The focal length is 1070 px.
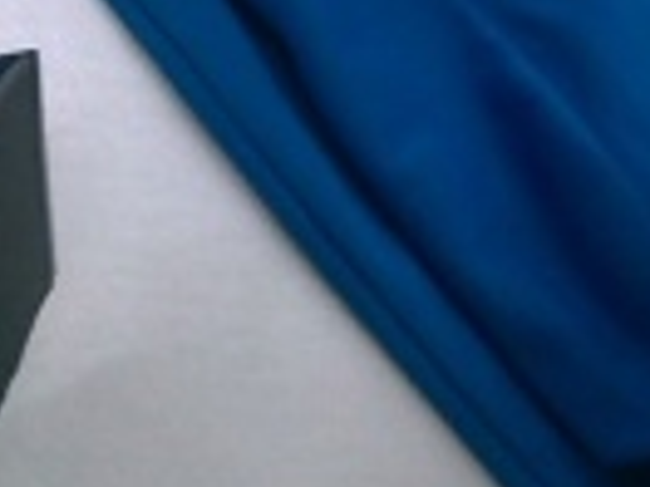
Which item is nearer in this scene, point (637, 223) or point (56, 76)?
point (637, 223)

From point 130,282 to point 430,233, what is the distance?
3.4 centimetres

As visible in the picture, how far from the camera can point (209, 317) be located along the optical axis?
0.386ft

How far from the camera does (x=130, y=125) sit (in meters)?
0.127

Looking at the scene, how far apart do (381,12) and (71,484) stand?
6.0 cm

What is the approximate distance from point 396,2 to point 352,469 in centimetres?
5.1

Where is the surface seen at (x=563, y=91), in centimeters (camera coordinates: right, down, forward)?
(2.7, -1.7, 12.1)

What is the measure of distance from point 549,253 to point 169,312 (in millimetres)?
41

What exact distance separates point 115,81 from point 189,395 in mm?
41

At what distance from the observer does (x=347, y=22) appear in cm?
11.9

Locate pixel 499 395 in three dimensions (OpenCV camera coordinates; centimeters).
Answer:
(1.9, 1.6, 11.8)

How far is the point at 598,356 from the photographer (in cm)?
10.1

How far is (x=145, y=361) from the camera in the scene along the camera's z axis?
0.114 metres

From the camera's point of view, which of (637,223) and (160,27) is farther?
(160,27)

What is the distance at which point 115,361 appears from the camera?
0.114 meters

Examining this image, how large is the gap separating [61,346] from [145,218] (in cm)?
1.7

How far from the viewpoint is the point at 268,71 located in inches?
5.15

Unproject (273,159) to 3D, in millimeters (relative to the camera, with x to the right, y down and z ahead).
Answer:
(-6, -10, 126)

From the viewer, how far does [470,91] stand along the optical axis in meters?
0.117

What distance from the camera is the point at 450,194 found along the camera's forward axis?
125 millimetres
